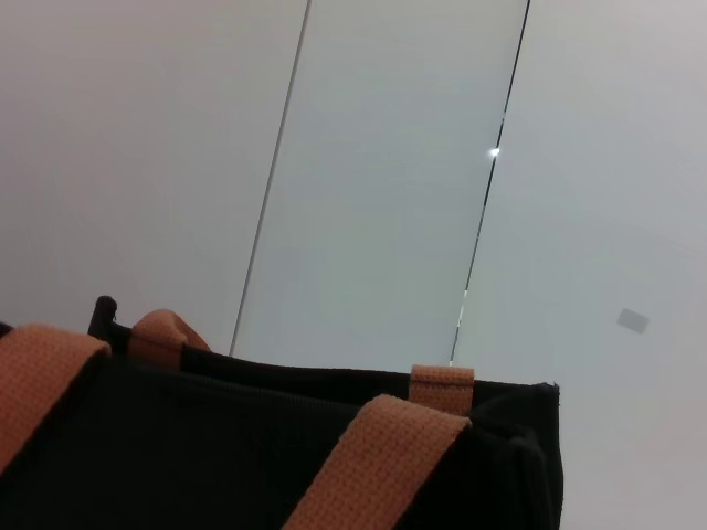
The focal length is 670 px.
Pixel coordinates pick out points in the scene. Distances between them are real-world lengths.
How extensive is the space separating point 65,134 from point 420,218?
439 millimetres

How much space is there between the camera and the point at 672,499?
742mm

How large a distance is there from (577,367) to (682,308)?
0.437 ft

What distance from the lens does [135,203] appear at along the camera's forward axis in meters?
0.451

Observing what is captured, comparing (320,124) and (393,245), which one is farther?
(393,245)

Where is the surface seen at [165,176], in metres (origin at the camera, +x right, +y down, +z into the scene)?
(-0.125, -0.064, 0.466)

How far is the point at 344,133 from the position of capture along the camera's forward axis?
0.619m

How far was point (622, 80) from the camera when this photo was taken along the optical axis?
82.7 cm

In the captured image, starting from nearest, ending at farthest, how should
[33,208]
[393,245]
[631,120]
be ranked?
[33,208]
[393,245]
[631,120]

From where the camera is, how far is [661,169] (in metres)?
0.792

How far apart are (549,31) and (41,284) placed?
2.369 feet

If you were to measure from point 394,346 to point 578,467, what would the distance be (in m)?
0.261

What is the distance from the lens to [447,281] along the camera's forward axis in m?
0.849

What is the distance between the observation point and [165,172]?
0.465 m

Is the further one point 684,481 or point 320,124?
point 684,481

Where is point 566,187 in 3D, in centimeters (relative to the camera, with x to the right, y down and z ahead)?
(27.4, -10.1, 84.3)

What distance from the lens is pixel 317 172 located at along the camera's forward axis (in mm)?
597

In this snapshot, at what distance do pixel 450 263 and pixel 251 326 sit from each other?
1.163 feet

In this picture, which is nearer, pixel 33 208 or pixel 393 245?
pixel 33 208

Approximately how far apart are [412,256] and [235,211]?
0.950 feet

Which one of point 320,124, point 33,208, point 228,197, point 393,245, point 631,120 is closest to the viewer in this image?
point 33,208

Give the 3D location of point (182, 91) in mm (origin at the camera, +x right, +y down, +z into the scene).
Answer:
(-112, -122, 465)

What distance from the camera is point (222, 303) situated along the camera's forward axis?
20.90 inches
